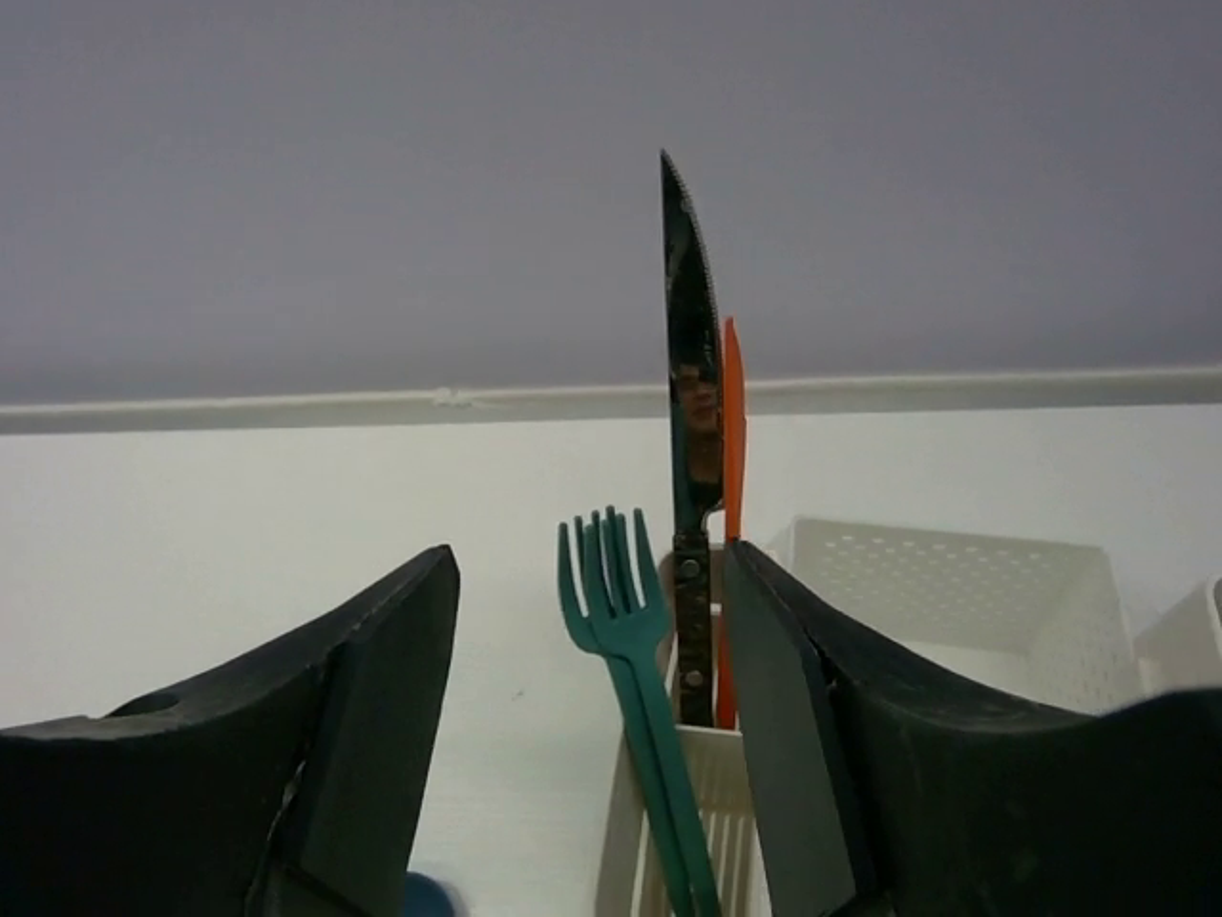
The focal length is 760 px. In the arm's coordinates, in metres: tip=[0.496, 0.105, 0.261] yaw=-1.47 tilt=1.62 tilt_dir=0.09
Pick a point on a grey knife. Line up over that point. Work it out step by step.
Grey knife: at (694, 333)
Going straight down, the gripper lands at: (640, 754)
Offset right in the image ≈ 0.027 m
Offset up in the image ≈ 0.095 m
Image right, in the arm's axes = (cos(yaw), sin(yaw)) = (cos(-1.47), sin(-1.47)) = (0.101, -0.995)
Image up, in the arm's axes = (-sin(yaw), cos(yaw)) = (0.995, 0.101)
Move = offset right * image right + offset up * image up = 0.027 * (0.101, -0.995) + 0.095 * (0.995, 0.101) = (0.097, -0.017) m
New position = tip + move = (0.496, 0.105) + (0.097, -0.017) = (0.593, 0.088) m
Distance to move = sqrt(0.097^2 + (-0.017)^2) = 0.098 m
Lined up before moving (within 0.02 m)? 0.098 >= 0.02, so no
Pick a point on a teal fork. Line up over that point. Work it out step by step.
Teal fork: at (631, 625)
Going straight down, the gripper lands at: (640, 754)
Offset right in the image ≈ 0.000 m
Offset up in the image ≈ 0.028 m
Image right, in the arm's axes = (cos(yaw), sin(yaw)) = (cos(-1.47), sin(-1.47)) = (0.101, -0.995)
Image up, in the arm's axes = (-sin(yaw), cos(yaw)) = (0.995, 0.101)
Move = offset right * image right + offset up * image up = 0.000 * (0.101, -0.995) + 0.028 * (0.995, 0.101) = (0.028, 0.003) m
New position = tip + move = (0.496, 0.105) + (0.028, 0.003) = (0.524, 0.108) m
Distance to move = sqrt(0.028^2 + 0.003^2) = 0.028 m
Lined up before moving (within 0.02 m)? 0.028 >= 0.02, so no
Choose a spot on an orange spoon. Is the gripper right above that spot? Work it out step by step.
Orange spoon: at (736, 501)
Going straight down, the gripper lands at: (640, 754)
Offset right in the image ≈ 0.036 m
Offset up in the image ≈ 0.073 m
Image right, in the arm's axes = (cos(yaw), sin(yaw)) = (cos(-1.47), sin(-1.47)) = (0.101, -0.995)
Image up, in the arm's axes = (-sin(yaw), cos(yaw)) = (0.995, 0.101)
Move = offset right * image right + offset up * image up = 0.036 * (0.101, -0.995) + 0.073 * (0.995, 0.101) = (0.076, -0.028) m
New position = tip + move = (0.496, 0.105) + (0.076, -0.028) = (0.572, 0.077) m
Distance to move = sqrt(0.076^2 + (-0.028)^2) = 0.081 m
Lined up (within 0.02 m)? 0.081 >= 0.02, so no
